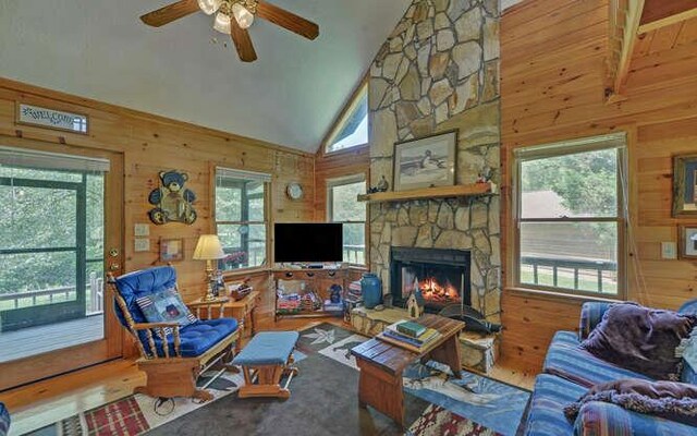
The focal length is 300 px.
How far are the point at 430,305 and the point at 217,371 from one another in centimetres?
243

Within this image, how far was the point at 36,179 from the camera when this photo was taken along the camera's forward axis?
9.05 ft

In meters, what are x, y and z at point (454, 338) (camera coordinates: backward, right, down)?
(-2.64, 0.95, 1.07)

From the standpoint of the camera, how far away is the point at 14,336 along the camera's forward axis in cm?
265

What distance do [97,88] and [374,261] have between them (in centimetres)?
368

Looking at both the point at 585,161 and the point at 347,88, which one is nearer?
the point at 585,161

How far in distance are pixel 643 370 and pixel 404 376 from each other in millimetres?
1667

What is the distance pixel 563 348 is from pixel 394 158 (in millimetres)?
2688

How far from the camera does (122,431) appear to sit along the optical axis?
2035 millimetres

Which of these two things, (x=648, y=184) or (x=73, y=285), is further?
(x=73, y=285)

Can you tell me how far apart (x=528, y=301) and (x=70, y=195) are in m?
4.65

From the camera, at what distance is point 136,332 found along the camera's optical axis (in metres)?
2.39

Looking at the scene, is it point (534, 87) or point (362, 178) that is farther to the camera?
point (362, 178)

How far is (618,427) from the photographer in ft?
3.22

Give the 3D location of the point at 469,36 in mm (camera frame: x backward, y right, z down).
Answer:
(-3346, 1372, -2048)

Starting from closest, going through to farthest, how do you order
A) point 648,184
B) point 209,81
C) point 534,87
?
1. point 648,184
2. point 534,87
3. point 209,81

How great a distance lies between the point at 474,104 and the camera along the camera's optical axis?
3299 mm

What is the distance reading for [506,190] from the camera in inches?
121

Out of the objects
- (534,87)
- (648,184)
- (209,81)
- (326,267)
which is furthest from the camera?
(326,267)

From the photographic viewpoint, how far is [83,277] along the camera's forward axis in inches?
118

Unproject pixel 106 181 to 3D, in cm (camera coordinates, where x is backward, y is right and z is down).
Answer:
(-314, -257, -39)

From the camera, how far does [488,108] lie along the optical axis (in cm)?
319

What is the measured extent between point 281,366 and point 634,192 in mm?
3221
